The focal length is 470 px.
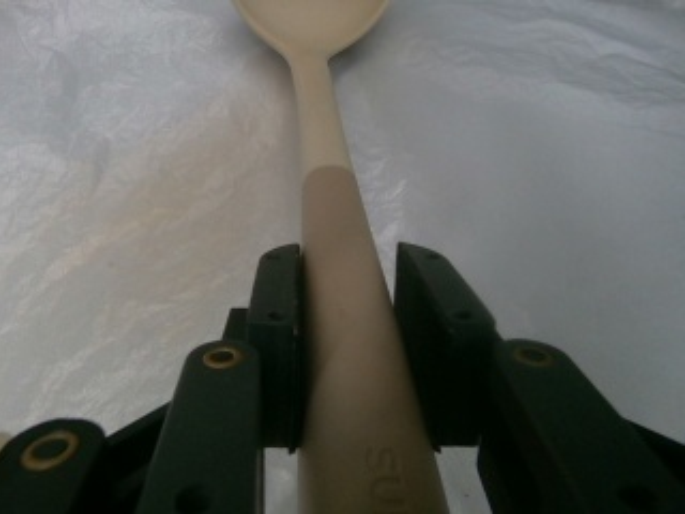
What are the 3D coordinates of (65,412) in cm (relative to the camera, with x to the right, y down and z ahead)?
(-8.2, 4.6, 12.9)

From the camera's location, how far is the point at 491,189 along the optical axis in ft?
0.616

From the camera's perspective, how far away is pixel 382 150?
197 mm

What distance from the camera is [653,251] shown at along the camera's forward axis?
17.2cm

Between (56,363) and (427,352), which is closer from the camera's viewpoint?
(427,352)

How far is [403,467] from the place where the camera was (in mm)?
63

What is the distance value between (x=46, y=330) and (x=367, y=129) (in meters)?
0.146

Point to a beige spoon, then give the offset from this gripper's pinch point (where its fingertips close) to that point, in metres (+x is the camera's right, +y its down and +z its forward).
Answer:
[330, 202], offset (-0.003, -0.023, 0.015)

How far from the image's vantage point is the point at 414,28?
0.802 feet

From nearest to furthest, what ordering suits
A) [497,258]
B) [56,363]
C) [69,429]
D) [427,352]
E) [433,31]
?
[69,429]
[427,352]
[56,363]
[497,258]
[433,31]

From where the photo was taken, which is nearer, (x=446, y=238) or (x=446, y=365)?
(x=446, y=365)

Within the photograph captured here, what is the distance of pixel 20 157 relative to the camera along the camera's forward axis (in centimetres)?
18.0

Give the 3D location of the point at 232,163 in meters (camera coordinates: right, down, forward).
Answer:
(-0.045, -0.038, 0.186)

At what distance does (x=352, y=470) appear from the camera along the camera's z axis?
0.063 meters

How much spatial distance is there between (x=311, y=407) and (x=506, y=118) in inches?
7.01

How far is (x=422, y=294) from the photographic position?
0.086 m

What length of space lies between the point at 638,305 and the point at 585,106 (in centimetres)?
10.3

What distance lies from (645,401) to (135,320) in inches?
6.19
